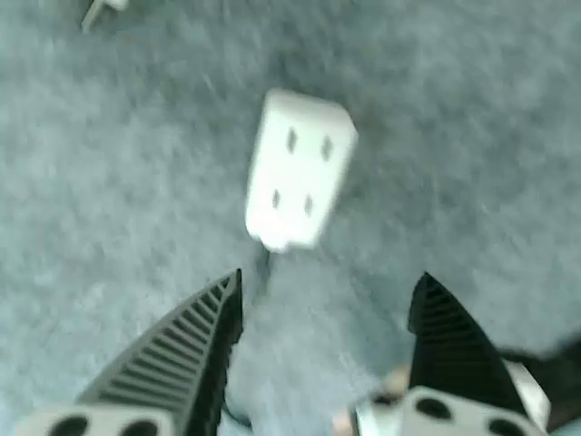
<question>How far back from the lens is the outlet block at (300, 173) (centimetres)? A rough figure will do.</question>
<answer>13 cm</answer>
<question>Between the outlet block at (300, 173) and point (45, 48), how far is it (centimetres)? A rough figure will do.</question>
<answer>9 cm</answer>
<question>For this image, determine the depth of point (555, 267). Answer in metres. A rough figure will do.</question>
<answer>0.20 m</answer>
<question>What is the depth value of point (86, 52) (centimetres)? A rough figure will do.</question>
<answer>14 cm</answer>
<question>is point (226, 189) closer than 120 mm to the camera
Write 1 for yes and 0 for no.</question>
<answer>0</answer>
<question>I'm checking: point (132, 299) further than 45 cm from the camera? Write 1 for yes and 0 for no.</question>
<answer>0</answer>
